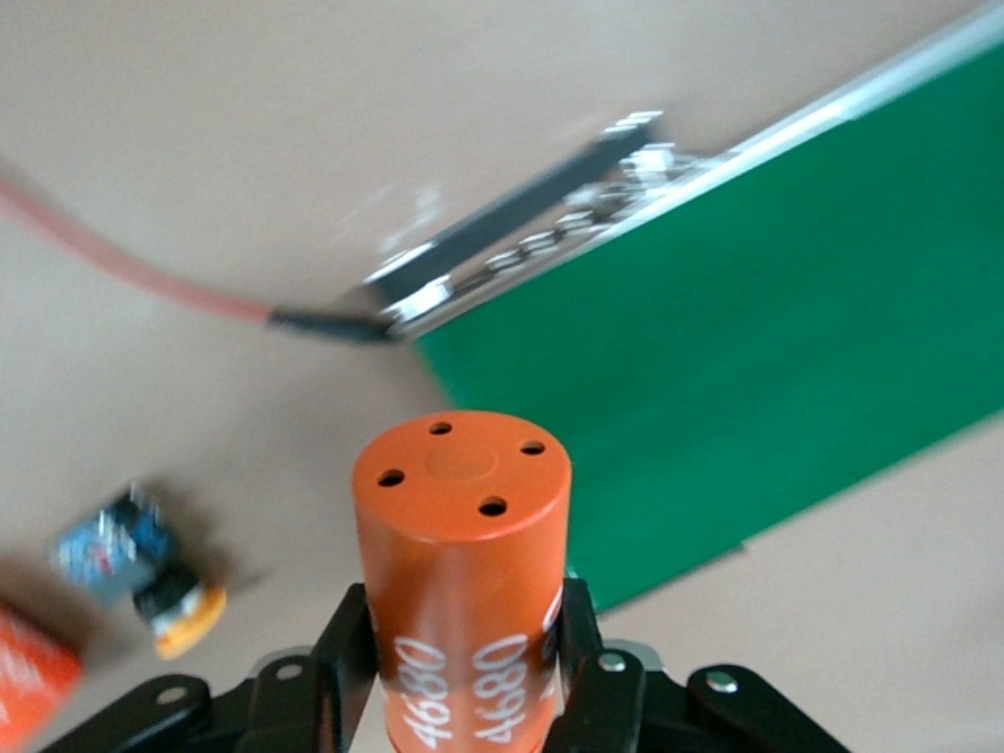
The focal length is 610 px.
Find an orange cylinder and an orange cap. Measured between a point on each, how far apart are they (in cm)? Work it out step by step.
Orange cylinder: pixel (461, 490), depth ≈ 11.7 cm
Orange cap: pixel (40, 673), depth ≈ 30.2 cm
Difference in the image plane ≈ 25.7 cm
Depth difference = 30.2 - 11.7 = 18.5 cm
Total distance = sqrt(difference in the image plane^2 + depth difference^2) = sqrt(25.7^2 + 18.5^2) = 31.7 cm
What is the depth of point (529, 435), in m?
0.134
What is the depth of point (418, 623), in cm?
11.7
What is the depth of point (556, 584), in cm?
12.6
